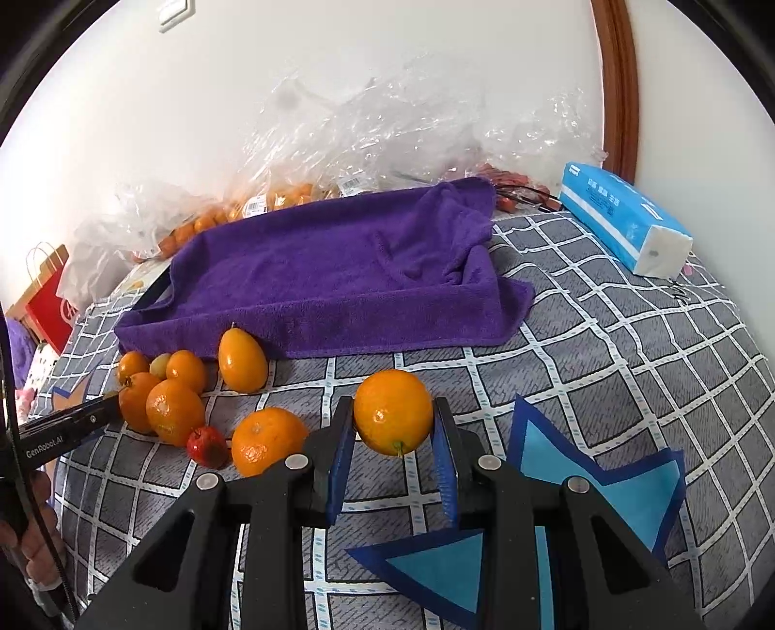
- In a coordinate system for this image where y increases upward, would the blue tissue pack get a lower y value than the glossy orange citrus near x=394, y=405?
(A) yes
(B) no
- (B) no
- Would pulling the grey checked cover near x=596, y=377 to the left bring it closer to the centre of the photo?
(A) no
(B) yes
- (B) yes
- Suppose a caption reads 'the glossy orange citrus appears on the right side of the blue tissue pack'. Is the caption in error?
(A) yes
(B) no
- (A) yes
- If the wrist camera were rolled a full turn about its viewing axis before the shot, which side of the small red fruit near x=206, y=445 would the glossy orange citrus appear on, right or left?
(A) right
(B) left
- (A) right
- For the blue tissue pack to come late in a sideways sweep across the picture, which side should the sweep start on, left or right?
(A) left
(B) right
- (A) left
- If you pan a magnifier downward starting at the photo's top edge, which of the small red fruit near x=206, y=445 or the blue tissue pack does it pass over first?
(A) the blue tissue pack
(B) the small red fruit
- (A) the blue tissue pack
